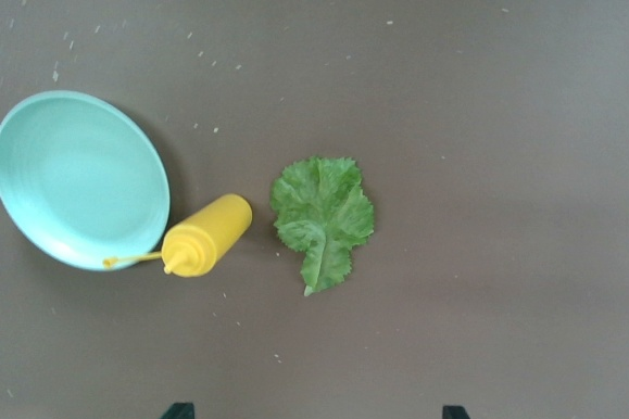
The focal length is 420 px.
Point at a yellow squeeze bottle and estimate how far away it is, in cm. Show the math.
Pixel: (197, 243)
Edges: (187, 218), (223, 254)
Size in pixels = √((223 − 187)² + (254 − 218)²) = 51 px
Physical size ≈ 4.5 cm
Depth = focal length × physical size ÷ size in pixels = 420 × 4.5 ÷ 51 = 37.1 cm
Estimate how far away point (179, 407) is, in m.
0.143
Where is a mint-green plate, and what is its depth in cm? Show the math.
Pixel: (85, 189)
Edges: (84, 94), (84, 268)
Size in pixels = 268 − 94 = 174 px
Physical size ≈ 20.0 cm
Depth = focal length × physical size ÷ size in pixels = 420 × 20.0 ÷ 174 = 48.3 cm
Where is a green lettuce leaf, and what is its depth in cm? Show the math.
Pixel: (319, 203)
Edges: (303, 161), (345, 276)
Size in pixels = √((345 − 303)² + (276 − 161)²) = 122 px
Physical size ≈ 14.4 cm
Depth = focal length × physical size ÷ size in pixels = 420 × 14.4 ÷ 122 = 49.6 cm
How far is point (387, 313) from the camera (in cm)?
53.7
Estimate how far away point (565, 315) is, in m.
0.528
